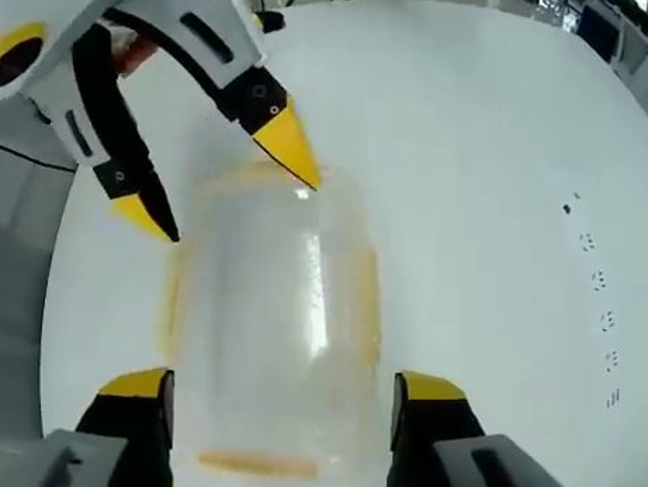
the container at (269, 321) z distance from camera = 0.21m
estimated depth of the surface at (44, 308) = 0.22m
shallower of the surface at (163, 231) and the surface at (499, 197) = the surface at (163, 231)
the surface at (463, 24) depth = 0.39m
the surface at (314, 387) camera distance = 0.19m
the surface at (488, 390) z distance from camera = 0.18m
the surface at (198, 330) range from camera = 0.21m
